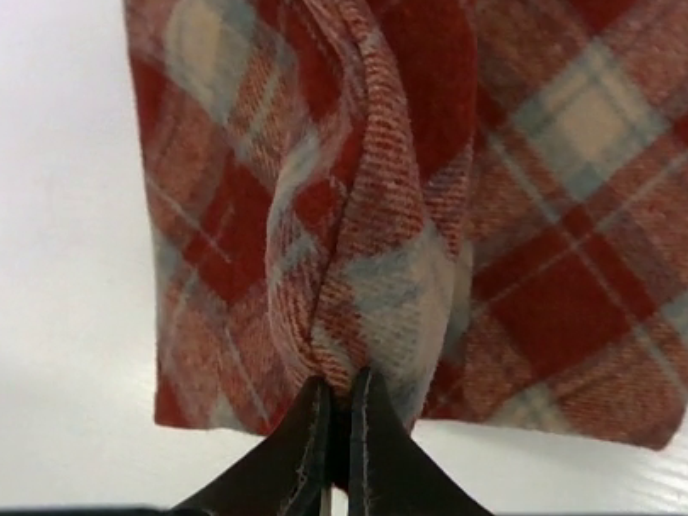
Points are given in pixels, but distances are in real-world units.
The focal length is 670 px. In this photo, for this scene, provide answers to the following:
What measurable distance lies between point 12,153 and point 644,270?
290 millimetres

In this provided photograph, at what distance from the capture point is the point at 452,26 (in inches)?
7.16

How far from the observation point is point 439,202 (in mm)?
167

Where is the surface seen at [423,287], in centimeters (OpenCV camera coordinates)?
(1.9, 0.7, 15.6)

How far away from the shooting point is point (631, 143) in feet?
0.795

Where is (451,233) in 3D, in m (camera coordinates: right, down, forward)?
(0.027, -0.006, 0.167)

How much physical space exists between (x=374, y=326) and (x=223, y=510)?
3.00 inches

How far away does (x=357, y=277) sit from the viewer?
147mm

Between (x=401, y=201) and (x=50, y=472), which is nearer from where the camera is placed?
(x=401, y=201)

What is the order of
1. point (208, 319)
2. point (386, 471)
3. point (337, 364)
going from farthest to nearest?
point (208, 319) → point (337, 364) → point (386, 471)

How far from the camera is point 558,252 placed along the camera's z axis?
0.817ft

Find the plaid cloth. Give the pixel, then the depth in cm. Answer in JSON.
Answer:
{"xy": [505, 146], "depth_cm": 25.3}

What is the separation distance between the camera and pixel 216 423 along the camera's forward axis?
0.942ft

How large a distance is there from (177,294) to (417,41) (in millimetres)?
165

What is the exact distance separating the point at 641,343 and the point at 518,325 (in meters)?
0.045

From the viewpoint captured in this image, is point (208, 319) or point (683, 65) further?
point (208, 319)

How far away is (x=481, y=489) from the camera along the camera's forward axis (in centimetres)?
26.8

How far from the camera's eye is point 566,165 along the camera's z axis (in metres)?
0.248
